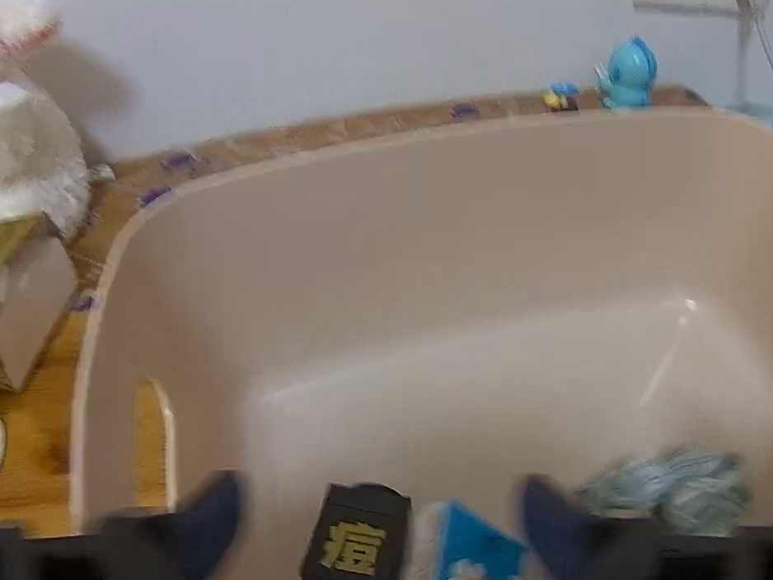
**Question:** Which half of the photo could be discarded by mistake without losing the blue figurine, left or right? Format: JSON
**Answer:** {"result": "left"}

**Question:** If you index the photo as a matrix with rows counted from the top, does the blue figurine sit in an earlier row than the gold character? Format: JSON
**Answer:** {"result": "yes"}

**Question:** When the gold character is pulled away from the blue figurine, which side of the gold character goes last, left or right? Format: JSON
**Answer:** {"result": "right"}

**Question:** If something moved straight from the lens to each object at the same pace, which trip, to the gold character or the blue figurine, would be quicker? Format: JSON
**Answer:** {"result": "the gold character"}

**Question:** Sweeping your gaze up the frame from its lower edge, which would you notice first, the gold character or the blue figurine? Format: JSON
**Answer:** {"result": "the gold character"}

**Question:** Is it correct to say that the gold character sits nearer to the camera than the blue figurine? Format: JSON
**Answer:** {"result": "yes"}

